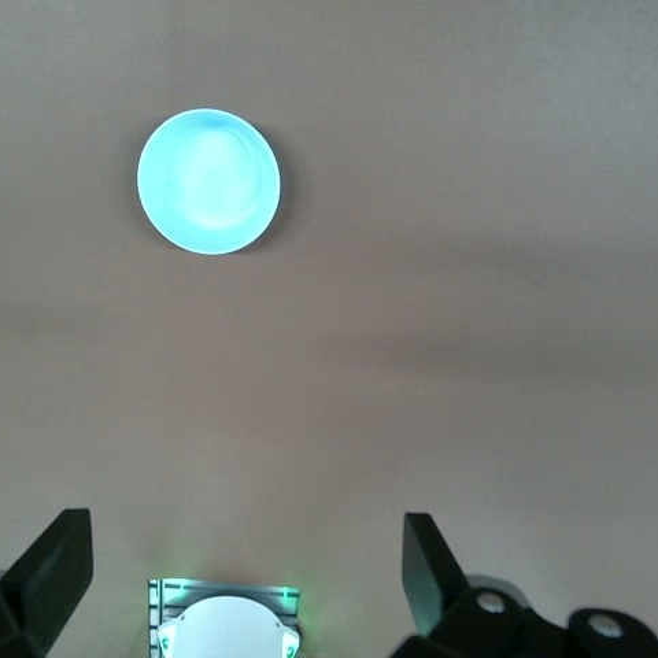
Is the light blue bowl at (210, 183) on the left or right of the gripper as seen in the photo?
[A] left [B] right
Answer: A
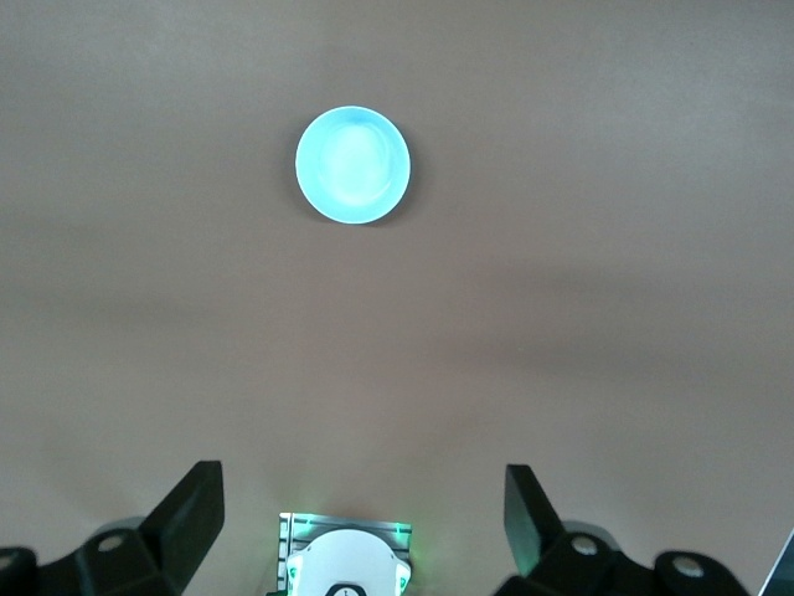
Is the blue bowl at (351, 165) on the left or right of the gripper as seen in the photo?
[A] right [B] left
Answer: B
